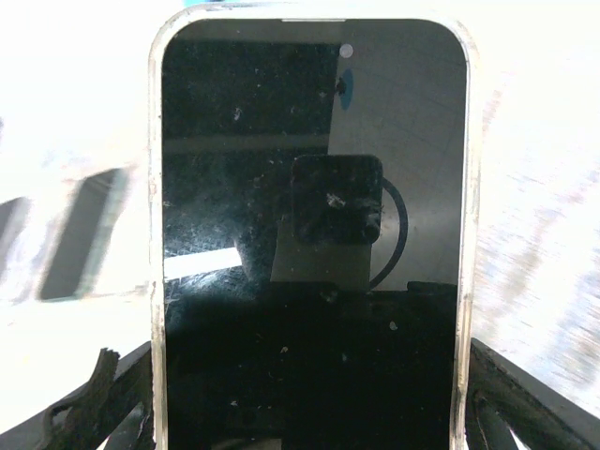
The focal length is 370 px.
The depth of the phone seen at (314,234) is 3.2 in.
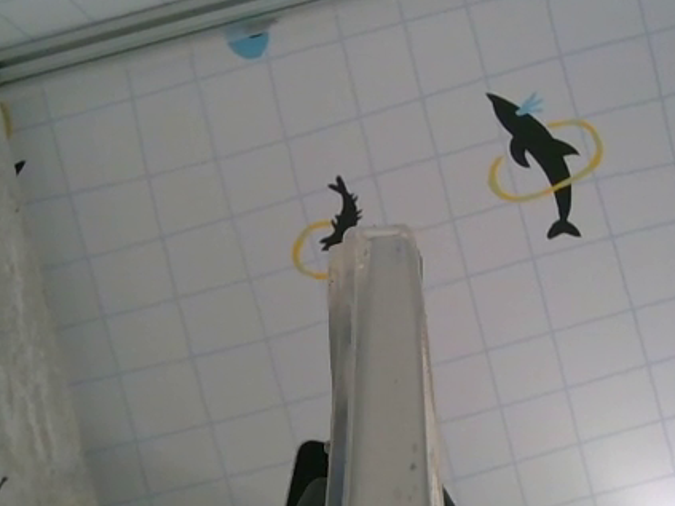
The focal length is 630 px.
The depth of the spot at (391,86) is 28.6 in.
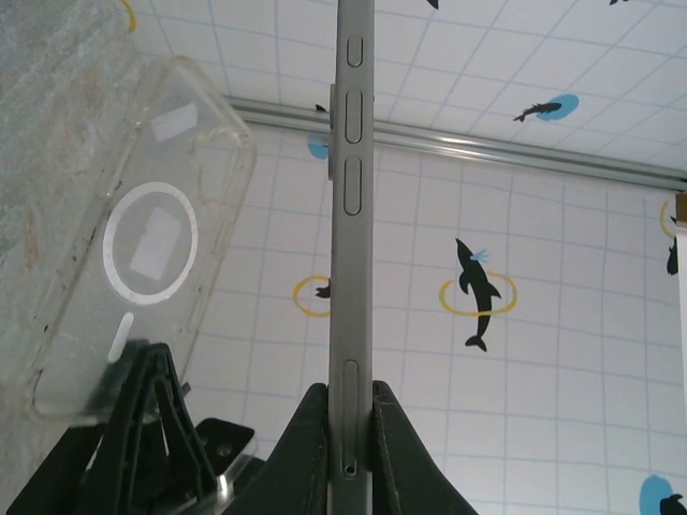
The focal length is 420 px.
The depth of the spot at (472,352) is 27.0 in.
